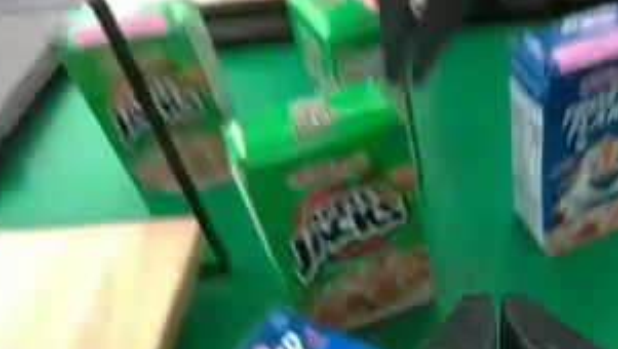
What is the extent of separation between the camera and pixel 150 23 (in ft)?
1.318

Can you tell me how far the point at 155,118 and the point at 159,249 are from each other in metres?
0.072

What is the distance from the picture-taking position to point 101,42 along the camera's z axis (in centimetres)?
40.3

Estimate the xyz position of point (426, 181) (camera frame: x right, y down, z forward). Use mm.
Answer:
(76, 5, 427)

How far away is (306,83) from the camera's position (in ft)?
1.783

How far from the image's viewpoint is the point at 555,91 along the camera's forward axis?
29.1cm

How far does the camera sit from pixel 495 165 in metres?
0.423

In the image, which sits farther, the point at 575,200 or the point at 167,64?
the point at 167,64

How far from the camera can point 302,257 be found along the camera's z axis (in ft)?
1.011

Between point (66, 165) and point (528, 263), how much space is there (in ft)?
1.147

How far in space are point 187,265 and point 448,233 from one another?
148 millimetres

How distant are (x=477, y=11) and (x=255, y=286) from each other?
30.8 centimetres

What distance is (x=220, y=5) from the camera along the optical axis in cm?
65.2

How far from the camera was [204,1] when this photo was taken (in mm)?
670

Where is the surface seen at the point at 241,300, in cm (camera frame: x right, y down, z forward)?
(-3.7, 7.2, 39.0)

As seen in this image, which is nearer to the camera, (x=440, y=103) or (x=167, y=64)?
(x=167, y=64)

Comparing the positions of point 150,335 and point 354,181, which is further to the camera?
point 150,335

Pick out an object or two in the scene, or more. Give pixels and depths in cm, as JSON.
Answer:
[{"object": "upright green box", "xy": [348, 220], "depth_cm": 30.3}]
